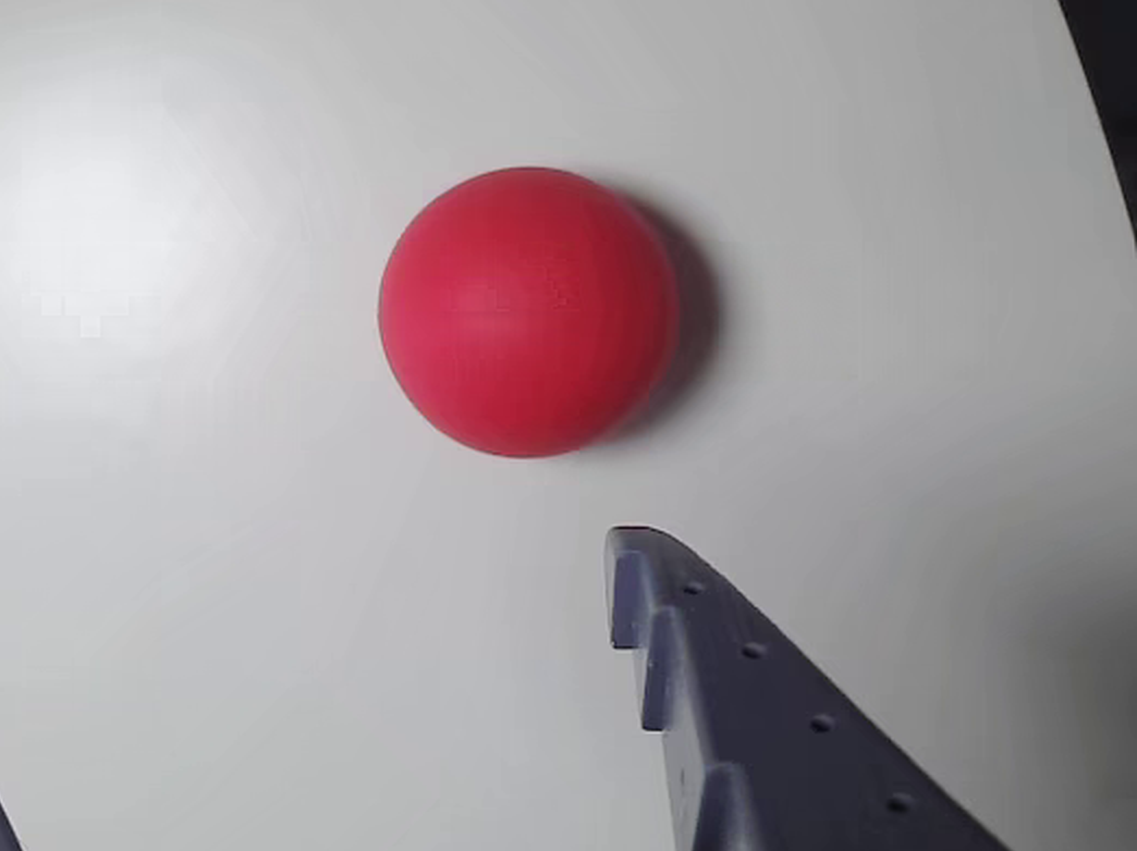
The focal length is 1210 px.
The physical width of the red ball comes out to 6.0 centimeters.
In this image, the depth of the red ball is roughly 22.2 centimeters.
